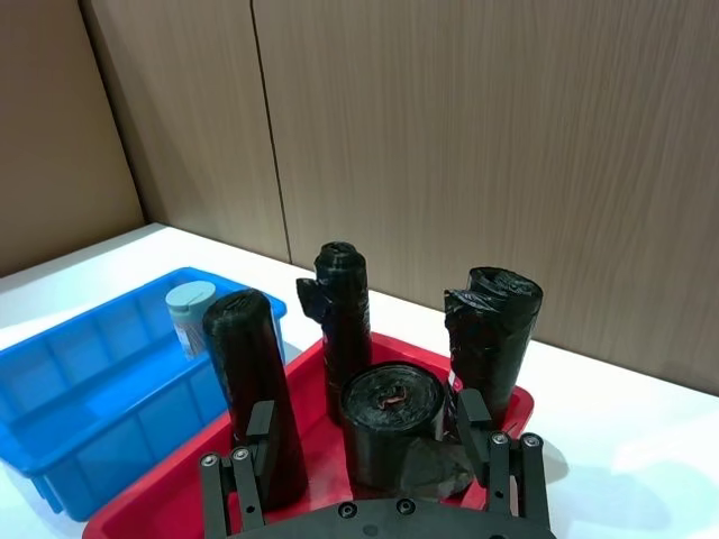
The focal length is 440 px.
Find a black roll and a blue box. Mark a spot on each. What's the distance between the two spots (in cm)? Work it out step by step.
Black roll: at (238, 325), depth ≈ 25.0 cm
Blue box: at (103, 395), depth ≈ 43.5 cm
Gap across the image ≈ 20.7 cm
Depth gap = 43.5 − 25.0 = 18.5 cm
Distance = √(gap across the image² + depth gap²) = √(20.7² + 18.5²) = 27.8 cm
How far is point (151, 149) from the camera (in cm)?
78.0
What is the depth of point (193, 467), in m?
0.287
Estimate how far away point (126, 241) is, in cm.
80.1
